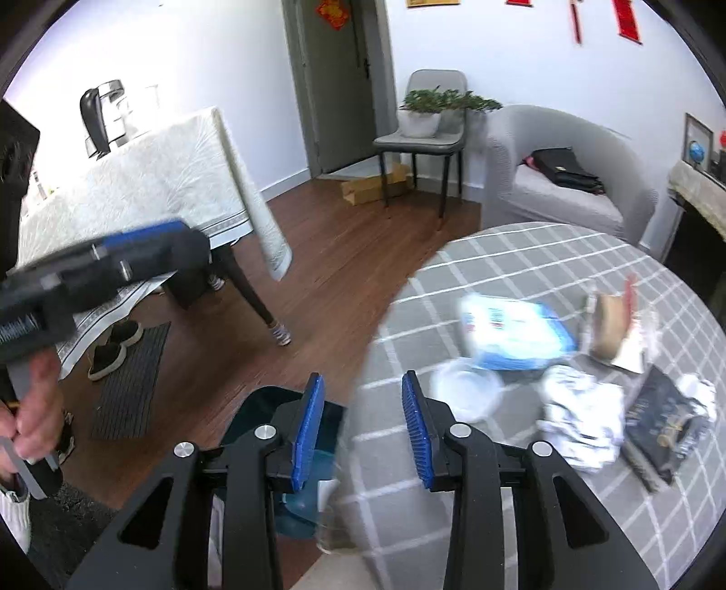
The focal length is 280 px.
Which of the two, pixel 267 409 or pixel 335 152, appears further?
pixel 335 152

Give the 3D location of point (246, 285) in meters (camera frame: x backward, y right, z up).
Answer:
(-0.718, -0.318, 0.055)

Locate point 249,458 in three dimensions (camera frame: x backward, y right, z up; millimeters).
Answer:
(-64, -31, -42)

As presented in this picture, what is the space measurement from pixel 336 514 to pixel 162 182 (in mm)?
550

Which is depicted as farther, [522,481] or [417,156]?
[417,156]

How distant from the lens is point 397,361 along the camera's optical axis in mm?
178

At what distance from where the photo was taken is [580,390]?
10.7 centimetres

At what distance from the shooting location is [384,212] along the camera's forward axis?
1513 millimetres

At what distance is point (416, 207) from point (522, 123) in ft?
2.581

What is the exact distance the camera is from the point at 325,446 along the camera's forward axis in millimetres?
599

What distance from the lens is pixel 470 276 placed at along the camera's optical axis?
23.1 centimetres

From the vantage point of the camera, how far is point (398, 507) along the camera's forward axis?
0.111 metres

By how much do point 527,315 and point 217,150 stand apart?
21.99 inches

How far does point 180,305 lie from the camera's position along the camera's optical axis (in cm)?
107.1

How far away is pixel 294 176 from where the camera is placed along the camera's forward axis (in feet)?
6.807

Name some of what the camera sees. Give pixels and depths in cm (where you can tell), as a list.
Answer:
- checked worktop (521, 253): 25.1 cm
- blue-white packet (512, 331): 15.1 cm
- clear lid (464, 390)

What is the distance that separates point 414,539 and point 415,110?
4.603 feet

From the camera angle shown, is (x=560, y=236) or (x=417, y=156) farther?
(x=417, y=156)
